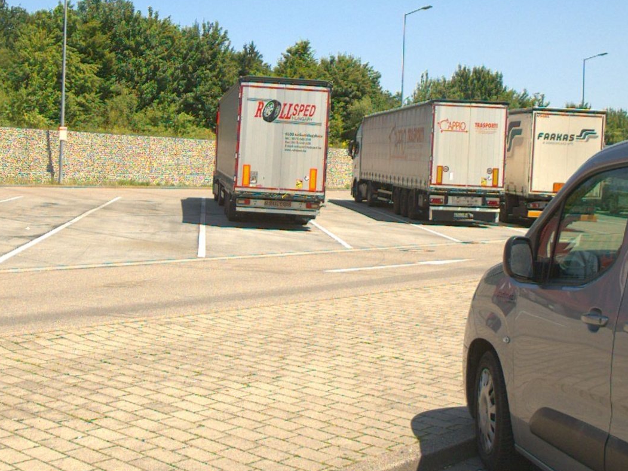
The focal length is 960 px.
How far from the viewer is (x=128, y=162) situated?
51.1 metres

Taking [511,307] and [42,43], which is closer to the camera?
[511,307]

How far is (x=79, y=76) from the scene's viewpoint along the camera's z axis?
5187 centimetres

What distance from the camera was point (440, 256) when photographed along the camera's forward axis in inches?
805

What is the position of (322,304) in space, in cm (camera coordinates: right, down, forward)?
(9, 72, 1063)

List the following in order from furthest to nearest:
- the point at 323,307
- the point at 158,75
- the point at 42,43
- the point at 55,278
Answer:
the point at 158,75 > the point at 42,43 > the point at 55,278 > the point at 323,307

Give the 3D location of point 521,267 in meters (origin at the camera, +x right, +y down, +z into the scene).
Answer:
(1.00, 0.15, 4.80)

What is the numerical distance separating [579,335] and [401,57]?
66.4m

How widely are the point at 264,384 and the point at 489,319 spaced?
6.22ft

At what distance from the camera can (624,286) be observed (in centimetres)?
401

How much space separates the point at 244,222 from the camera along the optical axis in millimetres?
28809

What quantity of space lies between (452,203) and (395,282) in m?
18.8

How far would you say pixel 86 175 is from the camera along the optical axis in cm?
4875

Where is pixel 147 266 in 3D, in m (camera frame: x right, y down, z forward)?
(-2.89, 0.52, 16.64)

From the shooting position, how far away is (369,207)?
41540mm

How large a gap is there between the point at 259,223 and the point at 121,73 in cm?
2929

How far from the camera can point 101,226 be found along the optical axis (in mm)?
24441

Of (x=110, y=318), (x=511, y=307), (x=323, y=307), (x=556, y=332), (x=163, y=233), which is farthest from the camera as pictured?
(x=163, y=233)

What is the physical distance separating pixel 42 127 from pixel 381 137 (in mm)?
18292

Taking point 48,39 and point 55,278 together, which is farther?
point 48,39

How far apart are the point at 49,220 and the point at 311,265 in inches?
420

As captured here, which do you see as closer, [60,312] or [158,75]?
[60,312]

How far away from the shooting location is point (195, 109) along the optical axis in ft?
194
